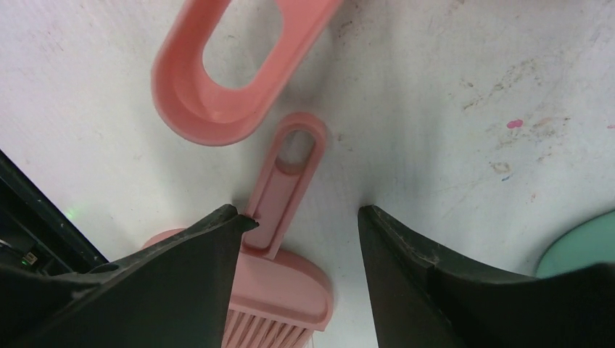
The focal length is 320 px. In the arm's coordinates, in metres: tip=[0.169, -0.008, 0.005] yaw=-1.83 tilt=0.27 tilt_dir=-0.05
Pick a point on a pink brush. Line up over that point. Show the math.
Pink brush: pixel (281, 307)
Spot straight below the gripper: (298, 212)
Gap right in the picture ≈ -0.010 m
Gap up in the picture ≈ -0.074 m
Picture right, in the arm's axes = (cos(yaw), sin(yaw)) = (cos(-1.83), sin(-1.83)) = (-0.256, -0.967)
Picture up, in the arm's axes = (-sin(yaw), cos(yaw)) = (0.967, -0.256)
Move = gap right × picture right + gap up × picture up = -0.010 × (-0.256, -0.967) + (-0.074) × (0.967, -0.256) = (-0.069, 0.029) m
Goal = tip + move = (0.169, -0.008) + (-0.069, 0.029) = (0.100, 0.021) m
Distance to move = √((-0.069)² + 0.029²) = 0.075 m
Lined up before the move (within 0.02 m)? 0.075 ≥ 0.02, so no
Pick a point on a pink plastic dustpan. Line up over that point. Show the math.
Pink plastic dustpan: pixel (214, 114)
Spot straight below the gripper: (298, 212)
Gap right in the picture ≈ -0.016 m
Gap up in the picture ≈ 0.069 m
Picture right, in the arm's axes = (cos(yaw), sin(yaw)) = (cos(-1.83), sin(-1.83)) = (-0.256, -0.967)
Picture up, in the arm's axes = (-sin(yaw), cos(yaw)) = (0.967, -0.256)
Move = gap right × picture right + gap up × picture up = -0.016 × (-0.256, -0.967) + 0.069 × (0.967, -0.256) = (0.071, -0.002) m
Goal = tip + move = (0.169, -0.008) + (0.071, -0.002) = (0.240, -0.010) m
Distance to move = √(0.071² + (-0.002)²) = 0.071 m
Lined up before the move (within 0.02 m)? 0.071 ≥ 0.02, so no
